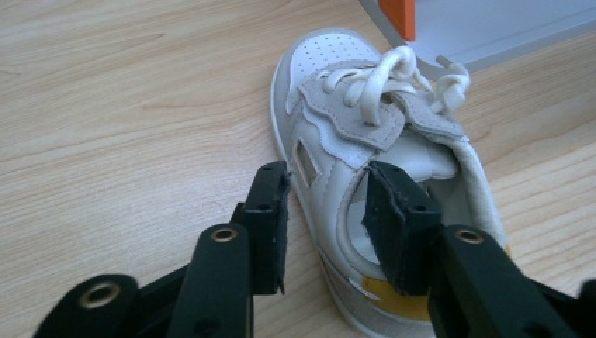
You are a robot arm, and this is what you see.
Work out how far the spot at x=526, y=26 is from the camera's viewpoint. ~8.5 inches.
Please determine how far apart the spot at x=526, y=26 and the spot at x=558, y=37 are. ~1.0 inches.
In three-dimensional space, how far apart are the spot at x=572, y=37 and the spot at x=182, y=117? ~11.1 inches.
Okay, the spot at x=55, y=149 versus the spot at x=572, y=37: which one's closer to the camera? The spot at x=55, y=149.
Report the depth value at the spot at x=182, y=117. ~7.3 inches.
